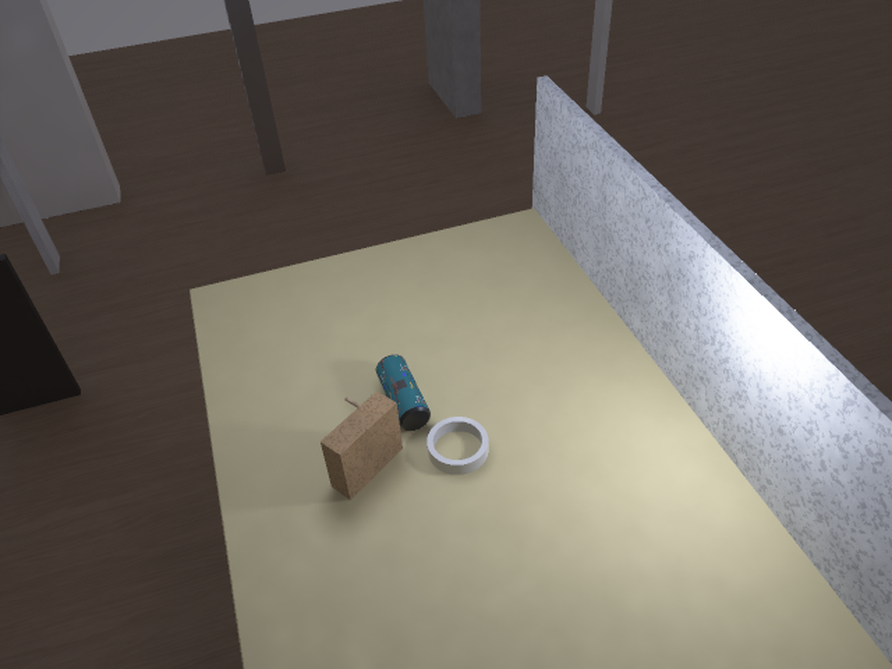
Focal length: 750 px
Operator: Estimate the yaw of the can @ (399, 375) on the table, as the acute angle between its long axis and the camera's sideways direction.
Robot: 69 degrees.
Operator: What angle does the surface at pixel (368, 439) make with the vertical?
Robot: 1 degree.
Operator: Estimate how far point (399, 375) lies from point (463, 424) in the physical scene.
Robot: 132 millimeters.
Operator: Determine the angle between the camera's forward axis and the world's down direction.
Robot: 47 degrees.
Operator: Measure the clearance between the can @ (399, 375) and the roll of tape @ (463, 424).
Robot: 18 millimeters.
